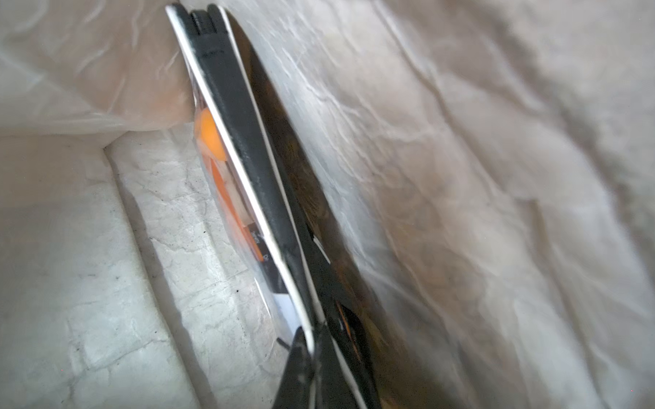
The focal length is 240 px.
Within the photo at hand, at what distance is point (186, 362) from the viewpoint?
0.602 ft

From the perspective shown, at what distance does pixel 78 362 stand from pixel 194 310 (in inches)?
2.70

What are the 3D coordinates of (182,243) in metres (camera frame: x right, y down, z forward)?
(-0.119, 0.029, 0.196)

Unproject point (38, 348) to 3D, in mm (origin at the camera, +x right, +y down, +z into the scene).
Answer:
(-172, 80, 138)

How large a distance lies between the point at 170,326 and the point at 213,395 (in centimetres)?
6.1

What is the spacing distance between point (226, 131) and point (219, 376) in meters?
0.19

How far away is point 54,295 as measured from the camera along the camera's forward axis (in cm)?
14.8

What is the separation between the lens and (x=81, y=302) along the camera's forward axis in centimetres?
15.5

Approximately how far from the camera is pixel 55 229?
15.4 cm

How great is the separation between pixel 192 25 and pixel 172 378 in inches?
8.37

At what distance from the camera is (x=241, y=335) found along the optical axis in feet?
0.67

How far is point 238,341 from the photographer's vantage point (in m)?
0.20

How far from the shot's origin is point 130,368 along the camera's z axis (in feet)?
0.53

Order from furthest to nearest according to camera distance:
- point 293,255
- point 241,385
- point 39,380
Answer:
1. point 241,385
2. point 39,380
3. point 293,255

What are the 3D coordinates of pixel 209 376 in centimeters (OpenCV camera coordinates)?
(-9.4, 12.6, 18.9)

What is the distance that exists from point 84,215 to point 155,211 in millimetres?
42

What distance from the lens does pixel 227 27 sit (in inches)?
3.45

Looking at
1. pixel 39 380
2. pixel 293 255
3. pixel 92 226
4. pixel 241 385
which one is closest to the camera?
pixel 293 255

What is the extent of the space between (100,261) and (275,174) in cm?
16.4

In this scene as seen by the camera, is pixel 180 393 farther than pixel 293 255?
Yes

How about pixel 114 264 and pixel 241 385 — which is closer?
pixel 114 264

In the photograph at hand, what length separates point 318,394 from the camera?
0.205 ft

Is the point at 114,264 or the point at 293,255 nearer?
the point at 293,255
